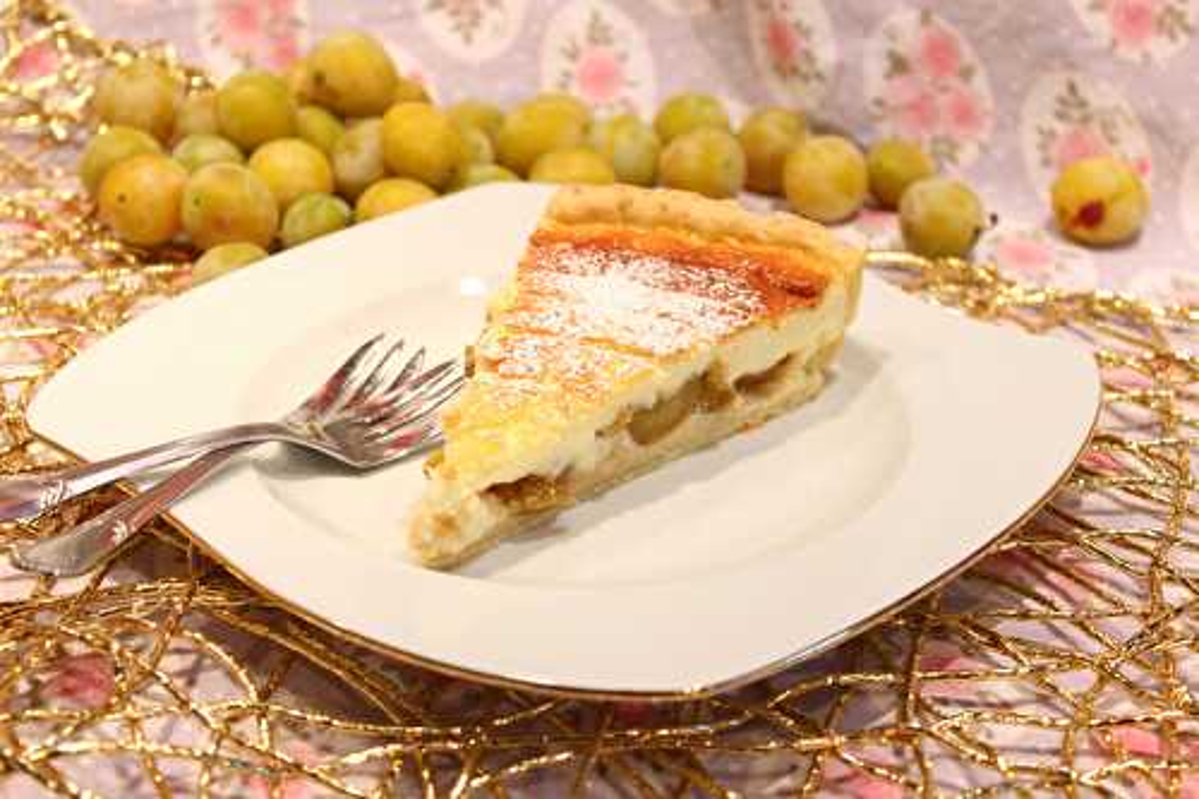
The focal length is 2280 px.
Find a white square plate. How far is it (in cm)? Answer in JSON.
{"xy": [634, 545], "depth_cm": 48.6}
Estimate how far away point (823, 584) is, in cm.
44.4
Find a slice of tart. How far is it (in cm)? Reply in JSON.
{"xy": [629, 356], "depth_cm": 51.0}
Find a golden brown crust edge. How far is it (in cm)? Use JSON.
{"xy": [708, 224], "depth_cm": 55.7}
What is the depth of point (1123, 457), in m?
0.535
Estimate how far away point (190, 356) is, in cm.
51.9
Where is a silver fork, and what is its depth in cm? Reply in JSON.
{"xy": [320, 423], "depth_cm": 50.5}
